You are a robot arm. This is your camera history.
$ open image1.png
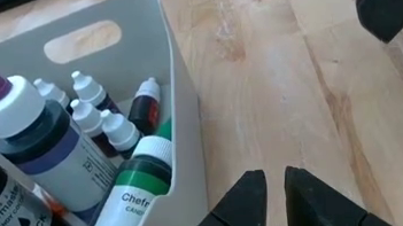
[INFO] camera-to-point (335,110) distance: 22 centimeters
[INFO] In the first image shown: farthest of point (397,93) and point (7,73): Point (7,73)
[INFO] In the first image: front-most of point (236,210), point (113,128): Point (236,210)
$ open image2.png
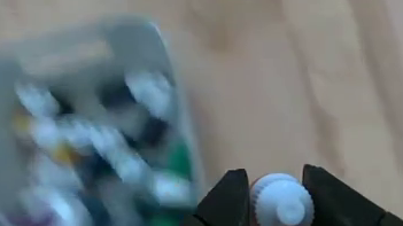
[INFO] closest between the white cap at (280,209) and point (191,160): The white cap at (280,209)
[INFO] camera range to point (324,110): 25 centimeters
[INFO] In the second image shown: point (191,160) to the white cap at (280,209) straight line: 16 centimeters
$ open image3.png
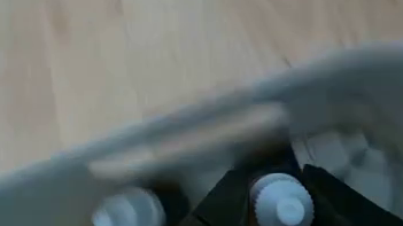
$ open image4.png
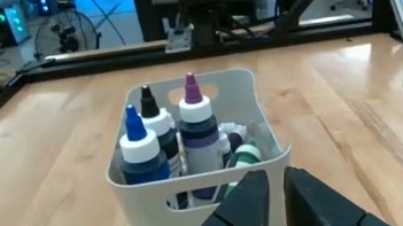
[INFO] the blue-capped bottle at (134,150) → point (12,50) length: 456 centimeters
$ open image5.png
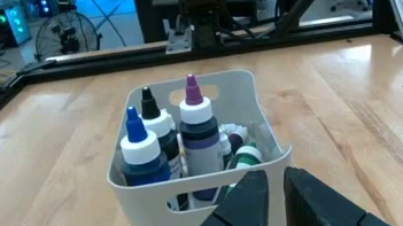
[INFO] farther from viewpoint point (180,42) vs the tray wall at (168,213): Point (180,42)
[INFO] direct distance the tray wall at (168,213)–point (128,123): 7 centimeters
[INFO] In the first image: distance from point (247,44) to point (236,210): 24 centimeters
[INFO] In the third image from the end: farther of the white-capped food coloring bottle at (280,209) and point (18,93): Point (18,93)
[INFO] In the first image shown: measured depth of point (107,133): 22 centimeters
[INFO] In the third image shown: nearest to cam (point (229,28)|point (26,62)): Point (229,28)
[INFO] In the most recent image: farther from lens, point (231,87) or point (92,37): Point (92,37)
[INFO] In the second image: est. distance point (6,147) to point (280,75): 19 centimeters
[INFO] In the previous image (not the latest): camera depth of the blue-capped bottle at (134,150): 27 centimeters
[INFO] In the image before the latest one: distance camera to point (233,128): 43 centimeters
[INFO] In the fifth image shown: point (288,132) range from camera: 44 centimeters
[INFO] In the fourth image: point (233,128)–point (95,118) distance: 24 centimeters
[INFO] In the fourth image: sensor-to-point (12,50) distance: 429 centimeters
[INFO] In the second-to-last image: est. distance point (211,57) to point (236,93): 32 centimeters
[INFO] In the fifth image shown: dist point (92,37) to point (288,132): 327 centimeters
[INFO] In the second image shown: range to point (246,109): 26 centimeters
